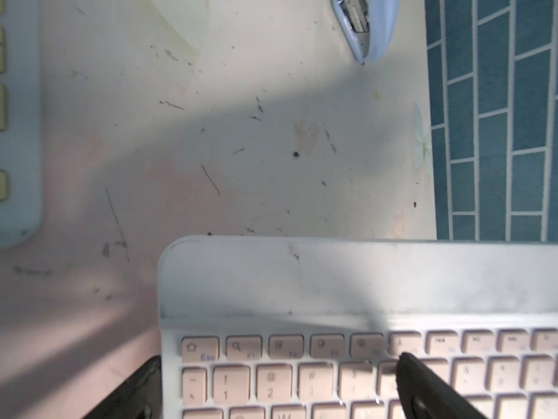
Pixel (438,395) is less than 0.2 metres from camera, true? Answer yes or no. Yes.
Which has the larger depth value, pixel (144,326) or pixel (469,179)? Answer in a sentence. That would be pixel (469,179).
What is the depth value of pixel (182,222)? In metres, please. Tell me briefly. Close to 0.118 metres.
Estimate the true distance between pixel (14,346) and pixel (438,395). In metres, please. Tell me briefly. Around 0.139 metres.
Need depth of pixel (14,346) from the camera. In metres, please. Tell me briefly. 0.079 metres, roughly.
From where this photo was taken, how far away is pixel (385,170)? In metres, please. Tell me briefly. Approximately 0.267 metres.
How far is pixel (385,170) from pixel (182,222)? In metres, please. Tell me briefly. ~0.230 metres
